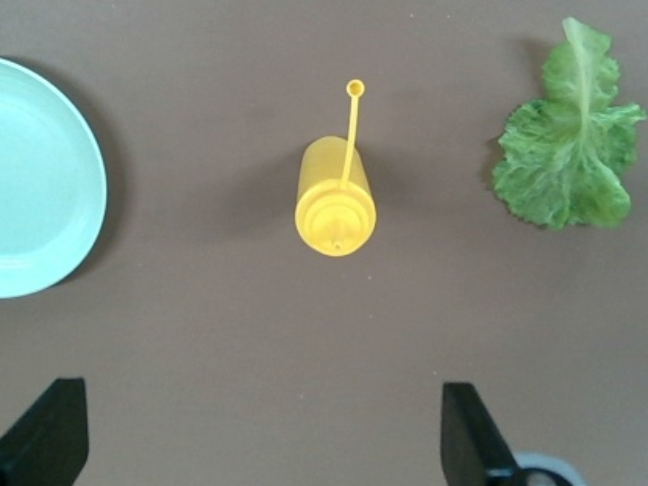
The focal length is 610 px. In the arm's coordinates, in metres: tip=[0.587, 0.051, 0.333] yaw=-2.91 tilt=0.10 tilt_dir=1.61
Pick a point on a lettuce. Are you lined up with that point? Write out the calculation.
Lettuce: at (567, 142)
Spot straight below the gripper: (295, 195)
Gap right in the picture ~ 0.207 m
Gap up in the picture ~ 0.016 m
Picture right, in the arm's axes = (cos(yaw), sin(yaw)) = (cos(-2.91), sin(-2.91)) = (-0.973, -0.230)
Picture up, in the arm's axes = (-sin(yaw), cos(yaw)) = (0.230, -0.973)
Move = gap right * picture right + gap up * picture up = 0.207 * (-0.973, -0.230) + 0.016 * (0.230, -0.973) = (-0.198, -0.063) m
New position = tip + move = (0.587, 0.051) + (-0.198, -0.063) = (0.389, -0.012) m
Distance to move = sqrt((-0.198)**2 + (-0.063)**2) = 0.208 m
Lined up (within 0.02 m)? 0.208 >= 0.02, so no
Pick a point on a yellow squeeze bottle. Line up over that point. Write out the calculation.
Yellow squeeze bottle: at (334, 208)
Spot straight below the gripper: (295, 195)
Gap right in the picture ~ 0.023 m
Gap up in the picture ~ 0.002 m
Picture right, in the arm's axes = (cos(yaw), sin(yaw)) = (cos(-2.91), sin(-2.91)) = (-0.973, -0.230)
Picture up, in the arm's axes = (-sin(yaw), cos(yaw)) = (0.230, -0.973)
Move = gap right * picture right + gap up * picture up = 0.023 * (-0.973, -0.230) + 0.002 * (0.230, -0.973) = (-0.022, -0.007) m
New position = tip + move = (0.587, 0.051) + (-0.022, -0.007) = (0.565, 0.044) m
Distance to move = sqrt((-0.022)**2 + (-0.007)**2) = 0.023 m
Lined up before moving (within 0.02 m)? 0.023 >= 0.02, so no
